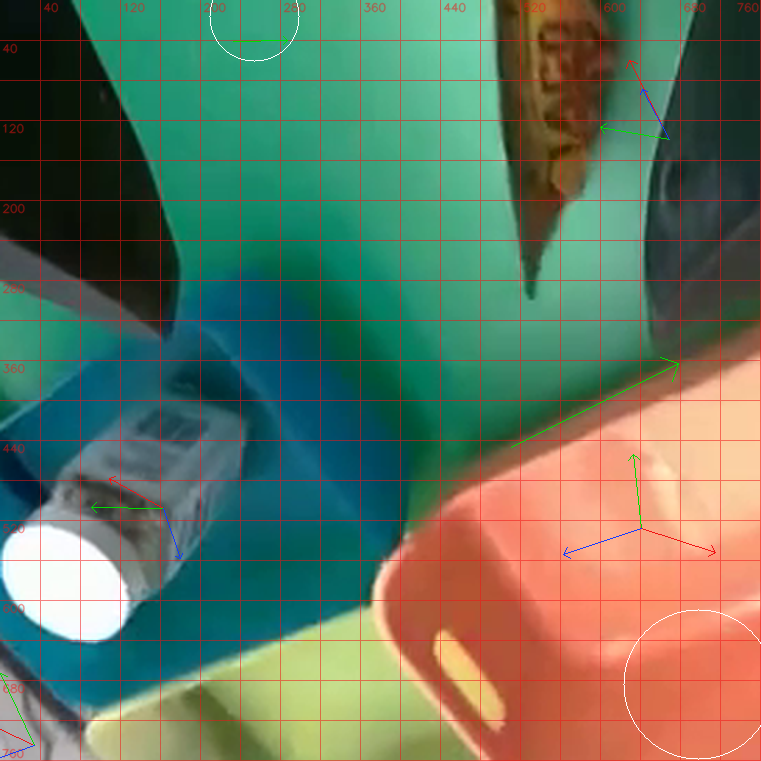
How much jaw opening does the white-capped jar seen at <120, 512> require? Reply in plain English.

51 mm wide.

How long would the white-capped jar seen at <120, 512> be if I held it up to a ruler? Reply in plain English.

It measures roughly 101 mm.

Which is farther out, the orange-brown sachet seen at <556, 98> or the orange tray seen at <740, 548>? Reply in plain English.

That's the orange tray.

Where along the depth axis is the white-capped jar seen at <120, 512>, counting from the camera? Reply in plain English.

Around 296 mm.

